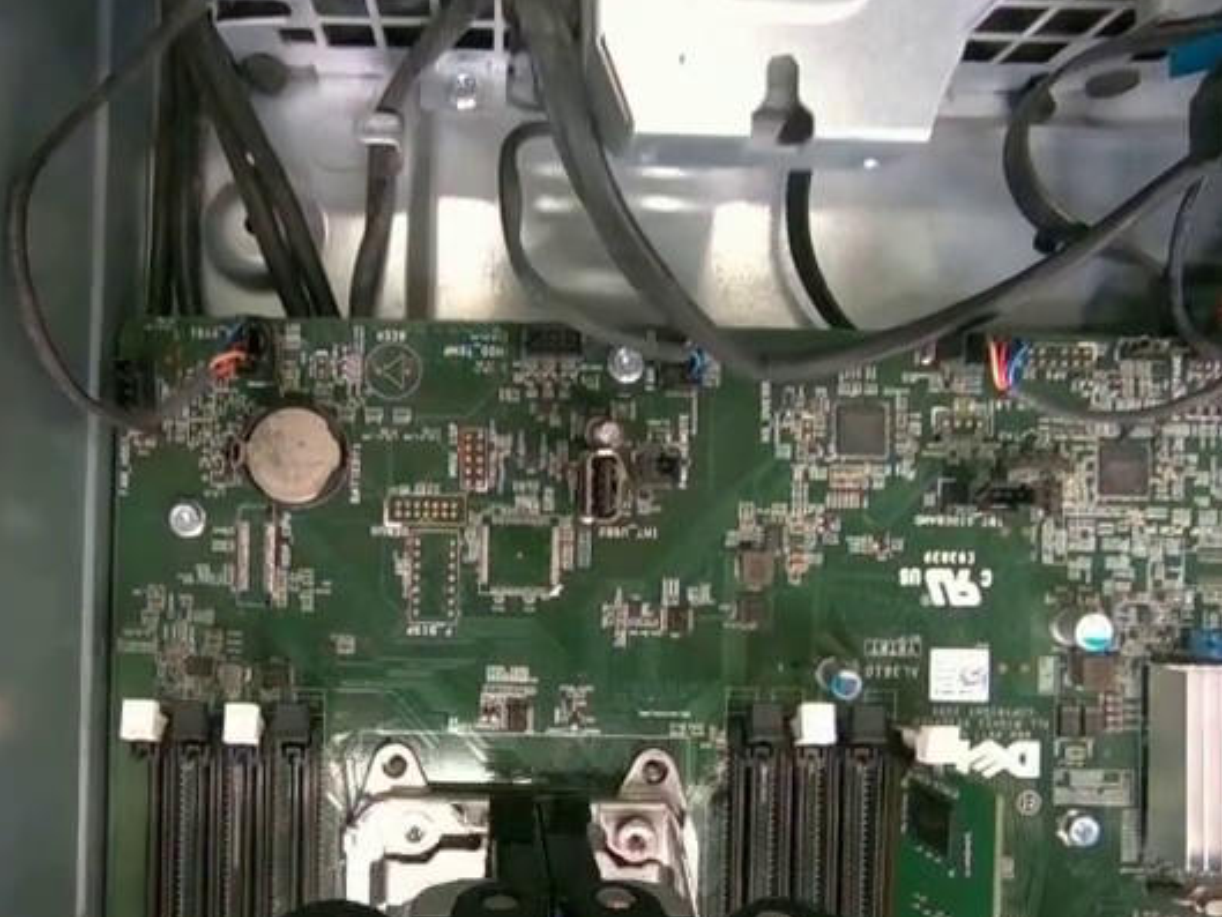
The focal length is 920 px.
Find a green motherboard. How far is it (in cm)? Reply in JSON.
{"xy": [518, 553], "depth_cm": 19.9}
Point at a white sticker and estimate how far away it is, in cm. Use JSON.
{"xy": [959, 668], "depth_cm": 19.8}
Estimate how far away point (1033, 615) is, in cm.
19.8
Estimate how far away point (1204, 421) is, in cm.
19.9
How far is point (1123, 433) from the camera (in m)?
0.198
